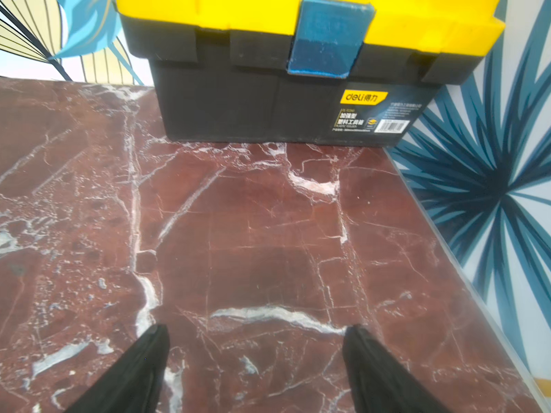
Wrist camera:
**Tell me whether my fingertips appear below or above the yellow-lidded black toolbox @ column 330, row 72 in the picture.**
below

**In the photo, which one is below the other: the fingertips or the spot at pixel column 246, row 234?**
the fingertips

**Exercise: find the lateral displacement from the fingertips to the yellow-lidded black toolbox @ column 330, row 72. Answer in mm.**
74 right

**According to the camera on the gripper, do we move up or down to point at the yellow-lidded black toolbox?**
up

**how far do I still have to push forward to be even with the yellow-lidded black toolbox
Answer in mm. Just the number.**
203

